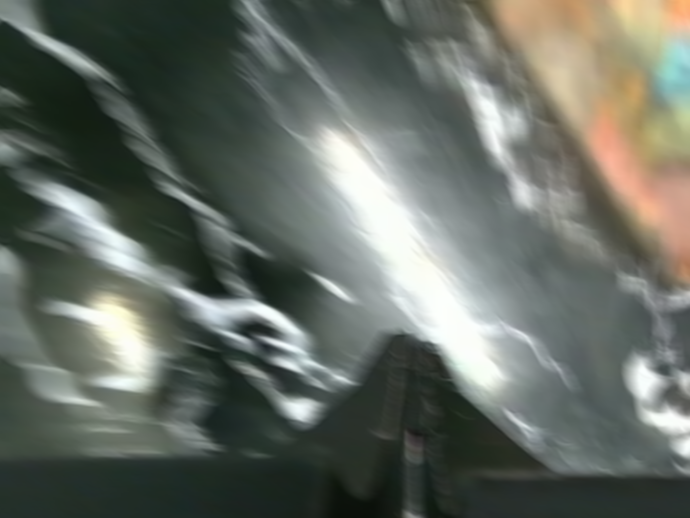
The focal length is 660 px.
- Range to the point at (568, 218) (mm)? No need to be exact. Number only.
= 214
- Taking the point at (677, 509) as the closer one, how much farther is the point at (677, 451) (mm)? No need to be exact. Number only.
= 209
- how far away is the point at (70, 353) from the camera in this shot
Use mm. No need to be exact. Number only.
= 192
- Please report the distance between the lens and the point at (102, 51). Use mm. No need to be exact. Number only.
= 181
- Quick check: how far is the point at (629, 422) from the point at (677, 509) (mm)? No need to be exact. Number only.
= 226
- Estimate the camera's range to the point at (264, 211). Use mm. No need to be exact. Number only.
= 195
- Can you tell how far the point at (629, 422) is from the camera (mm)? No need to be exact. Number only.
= 232
